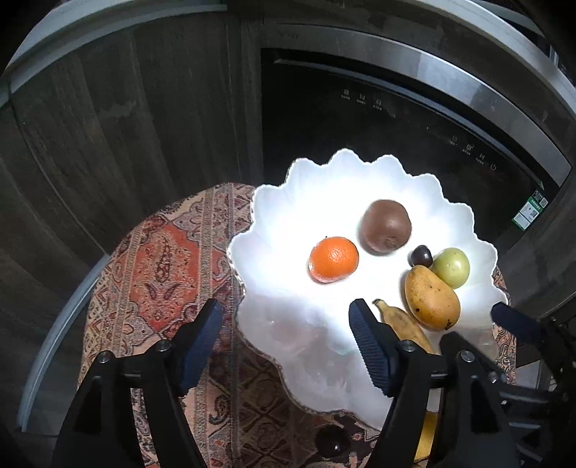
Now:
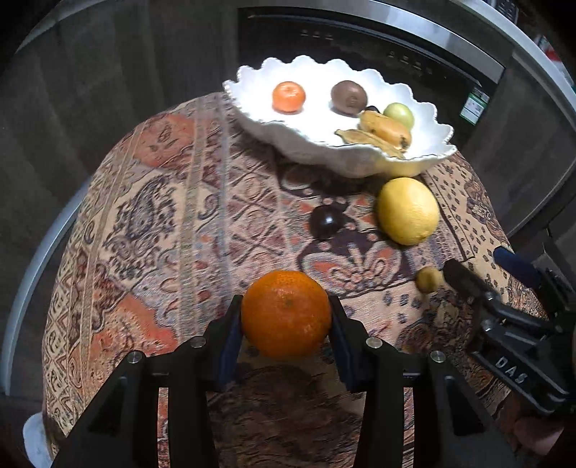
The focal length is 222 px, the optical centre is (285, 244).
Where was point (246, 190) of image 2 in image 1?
[257, 396]
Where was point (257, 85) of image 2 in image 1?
[278, 215]
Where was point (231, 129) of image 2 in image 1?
hidden
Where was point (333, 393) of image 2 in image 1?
out of view
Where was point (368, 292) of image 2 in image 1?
out of view
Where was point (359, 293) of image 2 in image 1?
out of view
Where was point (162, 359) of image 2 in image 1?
on the gripper
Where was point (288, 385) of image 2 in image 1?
out of view
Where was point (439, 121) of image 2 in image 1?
[487, 223]
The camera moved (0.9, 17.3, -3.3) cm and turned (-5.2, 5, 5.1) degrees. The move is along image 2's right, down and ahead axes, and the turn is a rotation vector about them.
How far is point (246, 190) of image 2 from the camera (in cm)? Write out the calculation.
Same point in image 1: (257, 396)
Lens distortion: too large to triangulate
Depth ≈ 20.4 cm
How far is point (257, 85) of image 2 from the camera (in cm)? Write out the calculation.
Same point in image 1: (278, 215)
Lens distortion: too large to triangulate
Depth ≈ 24.6 cm
